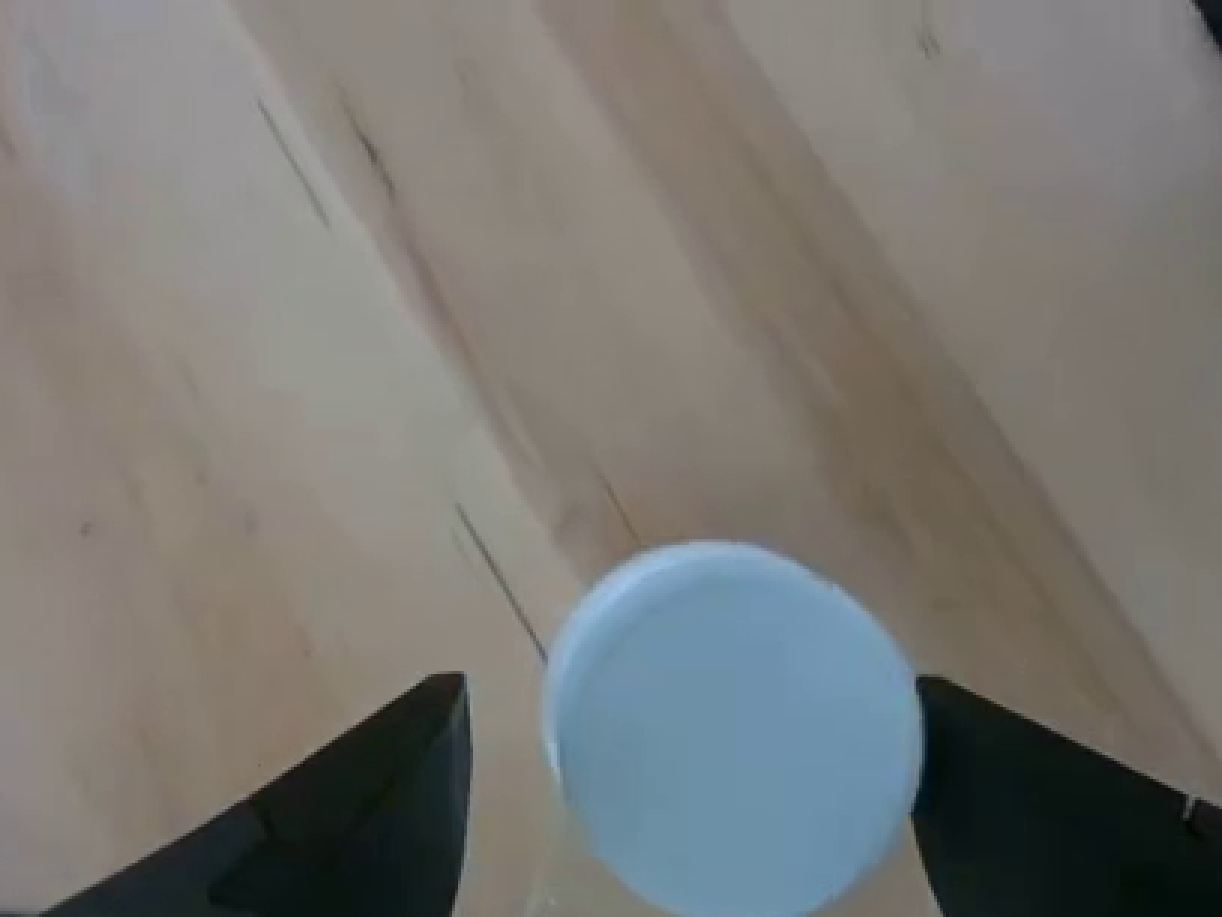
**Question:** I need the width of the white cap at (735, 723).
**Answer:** Approx. 39 mm

